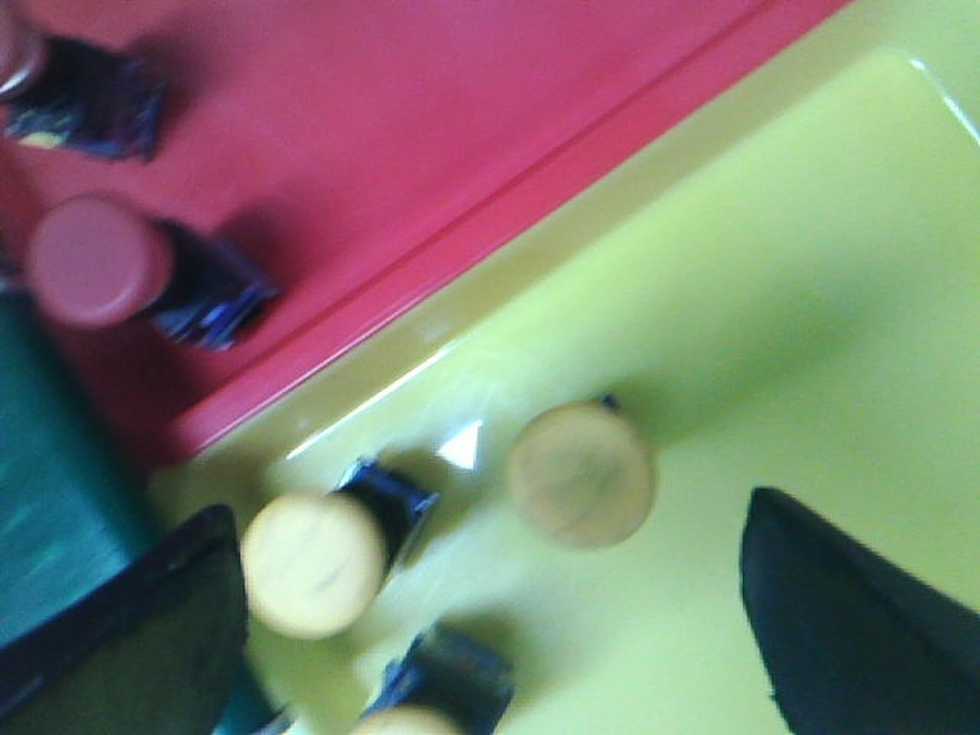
**If a detector's box for the red button seen at (100, 261) landed squarely on the yellow cap seen at (314, 555), is the box displaced to the right or left of where it belongs?
(1) right
(2) left**
1

**In standard image coordinates, is the x value of the yellow plastic tray seen at (767, 282) greater than half the image width?
(1) no
(2) yes**
2

**Sweeping your gaze from the left side of the picture, which of the red button seen at (100, 261) or the yellow cap seen at (314, 555) would you notice later?
(1) the yellow cap
(2) the red button**
1

**Is the yellow plastic tray seen at (767, 282) most distant from the right or left edge of the photo?
(1) left
(2) right**
1

